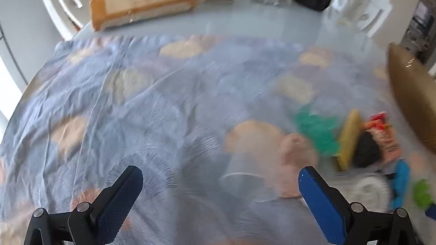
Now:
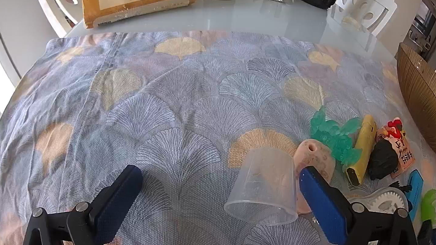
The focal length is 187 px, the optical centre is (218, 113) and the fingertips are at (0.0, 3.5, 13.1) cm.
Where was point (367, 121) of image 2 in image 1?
[354, 115]
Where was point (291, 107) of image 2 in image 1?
[281, 102]
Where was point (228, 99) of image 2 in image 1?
[225, 95]
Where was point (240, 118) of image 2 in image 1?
[236, 111]
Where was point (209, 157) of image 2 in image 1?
[209, 144]
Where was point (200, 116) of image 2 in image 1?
[201, 109]
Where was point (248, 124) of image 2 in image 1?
[242, 116]
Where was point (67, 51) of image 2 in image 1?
[76, 52]
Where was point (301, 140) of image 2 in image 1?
[288, 131]
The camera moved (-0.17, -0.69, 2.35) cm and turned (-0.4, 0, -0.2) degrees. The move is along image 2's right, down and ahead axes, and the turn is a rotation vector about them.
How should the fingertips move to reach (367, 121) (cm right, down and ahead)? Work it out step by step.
Match in image 1: (354, 115)
Lens distortion: too large to triangulate
Estimated depth: about 14.5 cm
Right of the camera: about 15.1 cm
Down from the camera: about 0.8 cm
From the fingertips = (right, down, depth) - fingertips = (15.1, 0.8, 14.5) - (0.0, 3.5, 13.1) = (15.1, -2.7, 1.4) cm
If I closed now, would that point be between the fingertips? no
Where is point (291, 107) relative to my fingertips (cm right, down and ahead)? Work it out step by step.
Match in image 1: (281, 102)
Lens distortion: too large to triangulate
Estimated depth: about 16.2 cm
Right of the camera: about 6.6 cm
Down from the camera: about -0.5 cm
From the fingertips = (right, down, depth) - fingertips = (6.6, -0.5, 16.2) - (0.0, 3.5, 13.1) = (6.6, -4.0, 3.1) cm
If I closed now, would that point be between the fingertips? no
